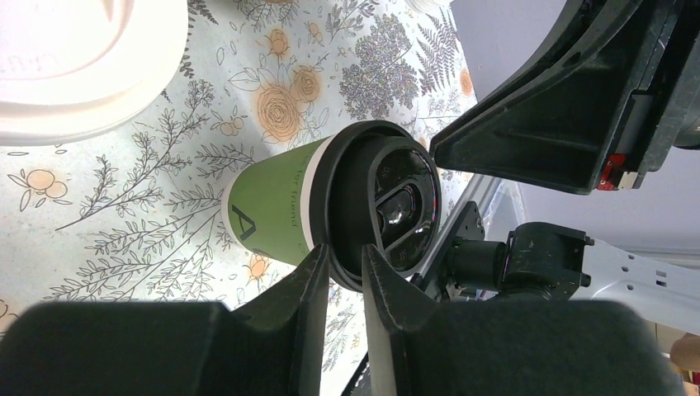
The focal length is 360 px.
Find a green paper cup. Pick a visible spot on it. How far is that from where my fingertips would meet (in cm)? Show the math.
Where the fingertips would meet: at (346, 246), depth ~ 14.9 cm
Green paper cup: at (281, 202), depth ~ 17.2 cm
Ahead = object depth - fingertip depth = 17.2 - 14.9 = 2.3 cm
Right of the fingertips ~ -3.2 cm
Down from the fingertips ~ -1.8 cm
Straight-line distance = sqrt(ahead**2 + right**2 + down**2) = sqrt(2.3**2 + (-3.2)**2 + (-1.8)**2) = 4.3 cm
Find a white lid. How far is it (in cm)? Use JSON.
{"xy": [91, 51], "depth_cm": 8.8}
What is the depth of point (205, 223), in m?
0.230
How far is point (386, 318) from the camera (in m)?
0.073
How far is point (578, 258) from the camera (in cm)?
36.5
